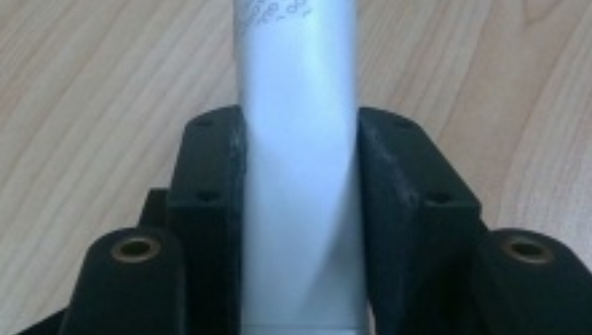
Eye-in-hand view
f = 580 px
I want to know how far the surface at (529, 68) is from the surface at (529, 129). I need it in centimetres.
Approximately 2.1 cm
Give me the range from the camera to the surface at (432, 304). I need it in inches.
Approximately 3.2 in
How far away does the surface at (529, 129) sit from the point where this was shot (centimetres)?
Approximately 16.5 cm
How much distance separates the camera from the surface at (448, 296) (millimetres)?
Approximately 80 mm
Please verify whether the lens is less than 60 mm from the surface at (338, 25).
Nope
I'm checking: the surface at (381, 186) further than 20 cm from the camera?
Nope
